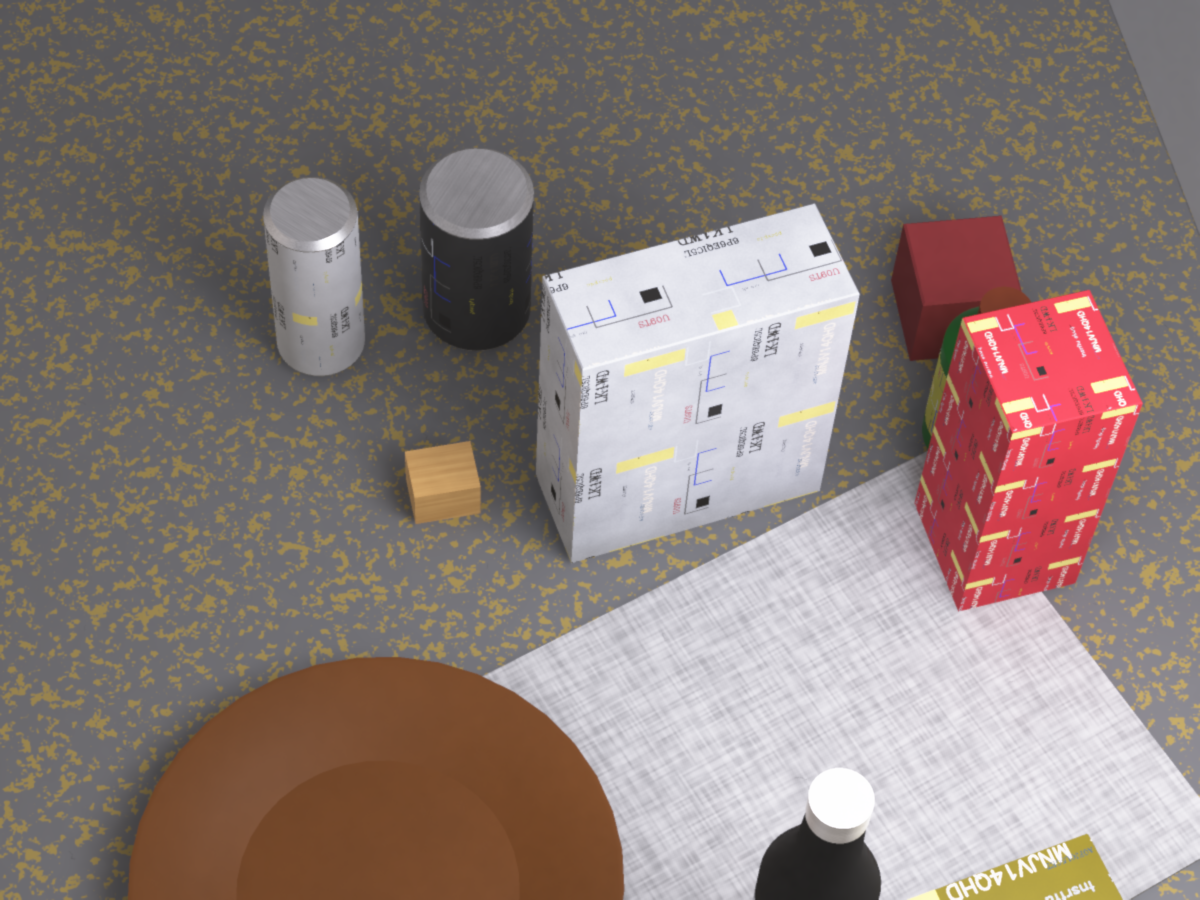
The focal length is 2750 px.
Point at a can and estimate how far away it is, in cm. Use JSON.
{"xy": [315, 275], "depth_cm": 156.2}
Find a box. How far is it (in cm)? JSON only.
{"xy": [1025, 448], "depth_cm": 143.6}
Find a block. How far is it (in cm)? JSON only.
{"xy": [443, 482], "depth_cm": 158.3}
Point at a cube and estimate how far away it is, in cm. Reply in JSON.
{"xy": [947, 276], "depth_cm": 163.6}
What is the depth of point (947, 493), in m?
1.550
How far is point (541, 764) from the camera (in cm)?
150.2
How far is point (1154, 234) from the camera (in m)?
1.735
